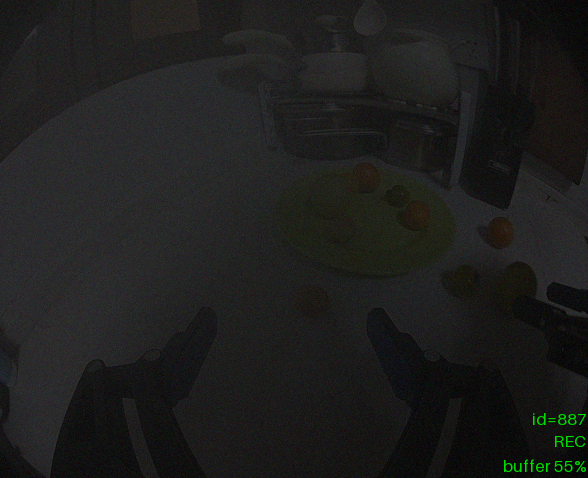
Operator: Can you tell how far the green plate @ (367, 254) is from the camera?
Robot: Approximately 8.1 inches.
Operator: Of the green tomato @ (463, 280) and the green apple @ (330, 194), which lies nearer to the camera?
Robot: The green tomato.
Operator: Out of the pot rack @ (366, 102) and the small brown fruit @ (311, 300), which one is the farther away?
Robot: The pot rack.
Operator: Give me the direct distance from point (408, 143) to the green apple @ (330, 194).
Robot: Approximately 9.1 inches.
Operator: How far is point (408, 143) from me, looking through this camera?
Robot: Approximately 13.1 inches.
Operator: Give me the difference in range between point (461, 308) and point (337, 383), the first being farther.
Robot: Approximately 0.9 inches.
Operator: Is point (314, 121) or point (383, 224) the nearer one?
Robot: Point (383, 224).
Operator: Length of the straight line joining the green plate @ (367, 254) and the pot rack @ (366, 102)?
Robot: Approximately 10.3 inches.
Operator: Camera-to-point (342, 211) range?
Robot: Approximately 9.9 inches.
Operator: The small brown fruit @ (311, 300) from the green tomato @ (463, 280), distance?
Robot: Approximately 5.4 inches.
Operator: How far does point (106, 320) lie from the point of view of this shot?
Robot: Approximately 7.4 inches.
